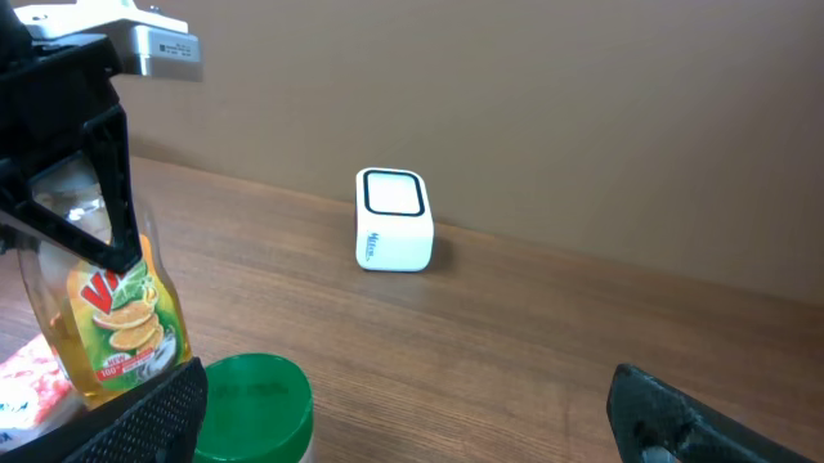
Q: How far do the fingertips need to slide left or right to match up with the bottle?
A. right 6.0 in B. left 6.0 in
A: B.
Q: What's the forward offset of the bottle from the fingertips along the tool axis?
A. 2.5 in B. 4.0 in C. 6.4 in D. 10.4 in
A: B.
